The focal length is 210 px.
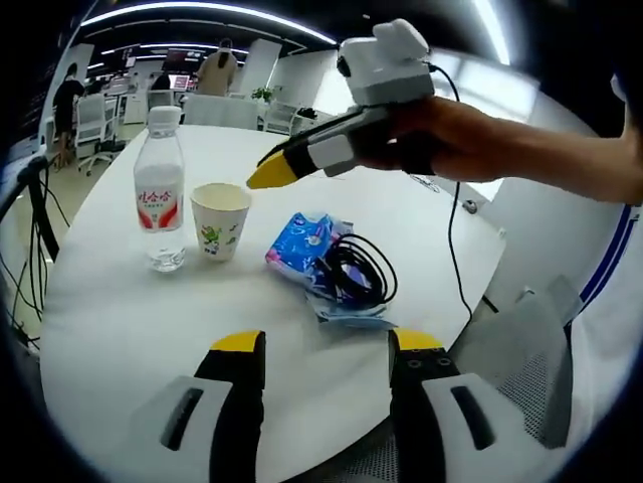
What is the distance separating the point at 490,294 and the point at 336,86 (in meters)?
4.498

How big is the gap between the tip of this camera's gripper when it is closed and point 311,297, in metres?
0.111

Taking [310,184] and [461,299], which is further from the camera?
[310,184]

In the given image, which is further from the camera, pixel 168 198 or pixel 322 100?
pixel 322 100

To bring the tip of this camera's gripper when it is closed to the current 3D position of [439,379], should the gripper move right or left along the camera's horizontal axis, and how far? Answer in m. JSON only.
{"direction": "right", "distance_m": 0.045}

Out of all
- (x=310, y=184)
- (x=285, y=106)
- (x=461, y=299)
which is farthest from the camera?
(x=285, y=106)

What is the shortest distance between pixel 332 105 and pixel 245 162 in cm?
402.0

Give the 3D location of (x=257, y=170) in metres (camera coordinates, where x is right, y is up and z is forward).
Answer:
(-0.061, 0.061, 0.172)

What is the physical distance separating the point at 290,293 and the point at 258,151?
607 millimetres

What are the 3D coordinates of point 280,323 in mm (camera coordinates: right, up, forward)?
(-50, -88, 210)

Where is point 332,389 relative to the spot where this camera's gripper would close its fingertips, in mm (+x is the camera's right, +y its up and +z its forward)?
(7, -91, 41)

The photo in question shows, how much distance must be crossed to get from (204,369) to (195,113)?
121.2 cm

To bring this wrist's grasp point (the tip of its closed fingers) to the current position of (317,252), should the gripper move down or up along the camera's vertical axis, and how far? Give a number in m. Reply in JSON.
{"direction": "up", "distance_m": 0.035}

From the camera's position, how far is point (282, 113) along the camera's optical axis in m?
2.986

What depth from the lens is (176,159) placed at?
0.472 ft

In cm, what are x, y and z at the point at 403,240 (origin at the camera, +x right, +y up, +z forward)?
(18.2, -0.1, 48.9)

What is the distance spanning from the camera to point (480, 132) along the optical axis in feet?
0.385

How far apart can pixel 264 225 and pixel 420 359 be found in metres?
0.308

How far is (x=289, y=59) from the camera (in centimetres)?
448.3

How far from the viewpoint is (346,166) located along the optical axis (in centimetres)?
19.0

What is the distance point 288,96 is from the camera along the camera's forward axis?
14.852ft

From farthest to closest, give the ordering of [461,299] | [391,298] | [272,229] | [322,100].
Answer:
[322,100] > [461,299] > [272,229] > [391,298]

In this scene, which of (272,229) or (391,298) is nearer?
(391,298)

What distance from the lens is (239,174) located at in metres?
0.467

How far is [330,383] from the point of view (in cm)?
17.0

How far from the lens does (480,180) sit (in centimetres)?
14.3

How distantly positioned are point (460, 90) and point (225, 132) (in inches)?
113.23
